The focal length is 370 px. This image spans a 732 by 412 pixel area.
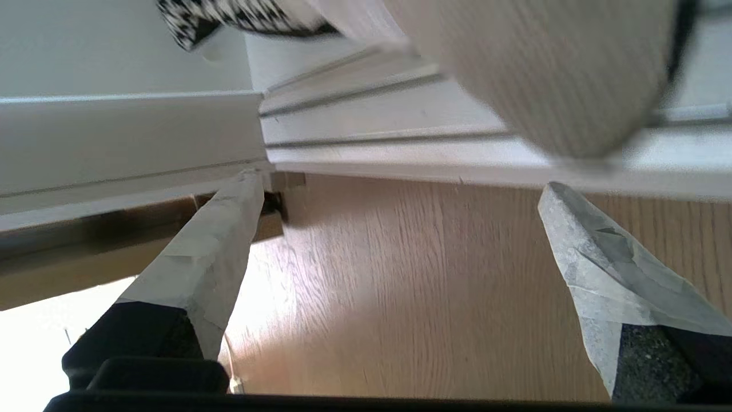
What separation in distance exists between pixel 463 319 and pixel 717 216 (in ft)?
0.734

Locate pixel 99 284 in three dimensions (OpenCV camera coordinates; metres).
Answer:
(-0.373, 0.109, 0.509)

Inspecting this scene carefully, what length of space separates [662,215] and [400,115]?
18.0cm

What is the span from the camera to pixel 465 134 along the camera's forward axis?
0.236 metres

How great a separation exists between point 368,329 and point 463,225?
0.254 metres

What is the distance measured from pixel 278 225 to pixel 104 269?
0.262 meters

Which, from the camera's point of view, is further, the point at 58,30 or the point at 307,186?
the point at 307,186

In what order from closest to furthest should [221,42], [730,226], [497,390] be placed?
[730,226] → [497,390] → [221,42]

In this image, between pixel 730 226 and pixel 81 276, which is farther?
pixel 81 276

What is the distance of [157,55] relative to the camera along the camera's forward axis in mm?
402

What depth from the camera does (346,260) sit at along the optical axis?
0.531 metres

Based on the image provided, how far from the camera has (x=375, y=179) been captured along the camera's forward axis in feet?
1.444

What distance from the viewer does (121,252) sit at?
1.700 feet

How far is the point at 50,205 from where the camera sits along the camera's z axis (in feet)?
1.201

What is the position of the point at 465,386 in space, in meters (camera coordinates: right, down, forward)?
(0.106, 0.191, 0.386)

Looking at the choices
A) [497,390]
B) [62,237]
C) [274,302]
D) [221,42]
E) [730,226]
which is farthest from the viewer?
[274,302]

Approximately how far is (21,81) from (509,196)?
1.494ft

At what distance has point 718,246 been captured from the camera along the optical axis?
7.89 inches

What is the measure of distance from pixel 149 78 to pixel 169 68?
24mm

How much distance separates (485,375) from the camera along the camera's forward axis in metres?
0.359

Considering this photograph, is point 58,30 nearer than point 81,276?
Yes

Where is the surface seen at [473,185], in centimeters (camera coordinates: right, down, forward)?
(9.6, -1.8, 32.6)

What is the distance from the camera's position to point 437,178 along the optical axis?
266 mm
